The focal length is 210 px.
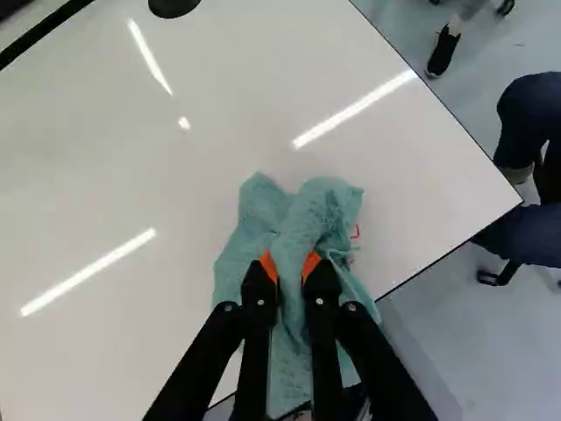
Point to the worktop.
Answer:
(131,175)

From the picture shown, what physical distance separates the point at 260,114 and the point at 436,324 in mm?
1126

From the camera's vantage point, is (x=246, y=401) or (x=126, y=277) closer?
(x=246, y=401)

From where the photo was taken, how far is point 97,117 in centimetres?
28.2

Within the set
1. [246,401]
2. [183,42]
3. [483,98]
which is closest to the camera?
[246,401]

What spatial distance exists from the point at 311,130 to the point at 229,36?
183 millimetres

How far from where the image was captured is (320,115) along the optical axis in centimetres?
26.0

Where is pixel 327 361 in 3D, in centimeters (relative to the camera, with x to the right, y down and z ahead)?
(1.8, 6.6, 9.5)

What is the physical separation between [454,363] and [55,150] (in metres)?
1.411

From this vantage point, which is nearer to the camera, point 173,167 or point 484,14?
point 173,167

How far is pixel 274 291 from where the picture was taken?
12.2cm

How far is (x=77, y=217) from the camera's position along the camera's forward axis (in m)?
0.262

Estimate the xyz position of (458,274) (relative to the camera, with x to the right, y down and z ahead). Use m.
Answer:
(0.774, 0.255, 0.938)

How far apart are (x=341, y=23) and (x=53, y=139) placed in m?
0.426

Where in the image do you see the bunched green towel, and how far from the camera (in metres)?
(307, 210), 0.147 metres

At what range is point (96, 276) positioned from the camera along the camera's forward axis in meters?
0.249

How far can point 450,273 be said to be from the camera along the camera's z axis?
94.2 cm

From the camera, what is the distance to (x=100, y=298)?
244 mm

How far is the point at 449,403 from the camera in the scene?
87.1 centimetres
